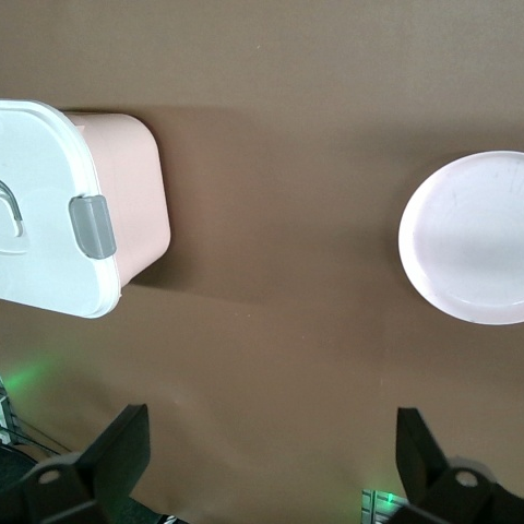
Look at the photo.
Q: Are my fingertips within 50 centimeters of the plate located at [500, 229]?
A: yes
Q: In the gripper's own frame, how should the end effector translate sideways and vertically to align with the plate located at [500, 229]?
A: 21.1 centimeters right, then 6.3 centimeters up
